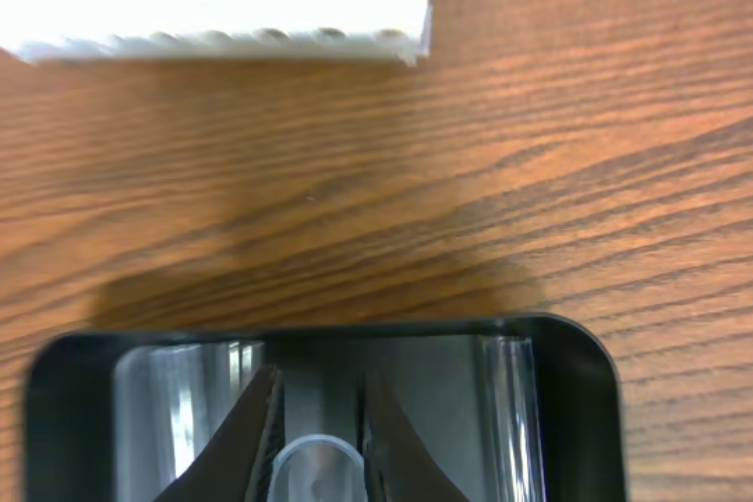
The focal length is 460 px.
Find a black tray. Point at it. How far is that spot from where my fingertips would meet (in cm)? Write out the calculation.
Where the fingertips would meet: at (321, 395), depth ≈ 9.9 cm
Black tray: at (59, 377), depth ≈ 15.7 cm
Ahead = object depth - fingertip depth = 15.7 - 9.9 = 5.8 cm
Right of the fingertips ≈ -9.1 cm
Down from the fingertips ≈ 1.2 cm
Straight-line distance = sqrt(ahead^2 + right^2 + down^2) = sqrt(5.8^2 + (-9.1)^2 + 1.2^2) = 10.9 cm
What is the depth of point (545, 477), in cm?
16.4
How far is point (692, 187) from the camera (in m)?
0.17
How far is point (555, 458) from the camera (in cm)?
15.9
